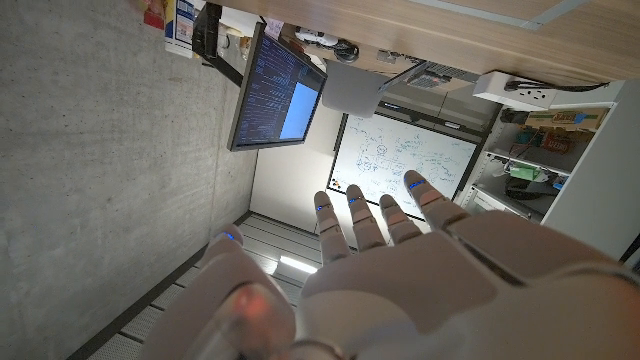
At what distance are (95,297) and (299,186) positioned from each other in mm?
1819

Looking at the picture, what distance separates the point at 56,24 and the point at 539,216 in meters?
2.696

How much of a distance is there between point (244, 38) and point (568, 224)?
6.995 ft

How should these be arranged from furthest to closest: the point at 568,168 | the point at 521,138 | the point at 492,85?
1. the point at 521,138
2. the point at 568,168
3. the point at 492,85

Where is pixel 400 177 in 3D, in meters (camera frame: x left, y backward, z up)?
(-0.761, -2.123, 0.119)

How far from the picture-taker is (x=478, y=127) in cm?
198.1

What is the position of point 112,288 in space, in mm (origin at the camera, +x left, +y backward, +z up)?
(1170, -1243, -502)

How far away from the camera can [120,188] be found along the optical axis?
1.128m

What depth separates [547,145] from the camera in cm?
167.5

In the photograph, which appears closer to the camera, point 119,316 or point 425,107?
point 119,316

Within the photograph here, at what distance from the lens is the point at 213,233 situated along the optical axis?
85.04 inches

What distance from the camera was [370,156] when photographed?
212.7 cm

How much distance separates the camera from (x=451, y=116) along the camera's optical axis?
201.1cm

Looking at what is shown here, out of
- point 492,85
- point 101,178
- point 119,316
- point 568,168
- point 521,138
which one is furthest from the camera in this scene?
point 521,138

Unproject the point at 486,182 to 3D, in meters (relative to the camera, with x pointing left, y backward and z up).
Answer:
(-1.517, -2.033, 0.072)

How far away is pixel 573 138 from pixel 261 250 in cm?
263.4

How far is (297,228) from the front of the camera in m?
2.762

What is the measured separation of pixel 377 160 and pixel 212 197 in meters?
1.544

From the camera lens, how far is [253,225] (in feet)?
8.473

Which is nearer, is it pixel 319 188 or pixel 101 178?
pixel 101 178

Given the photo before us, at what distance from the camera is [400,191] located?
85.12 inches

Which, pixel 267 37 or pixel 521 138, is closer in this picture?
pixel 267 37

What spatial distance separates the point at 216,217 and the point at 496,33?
7.381 ft
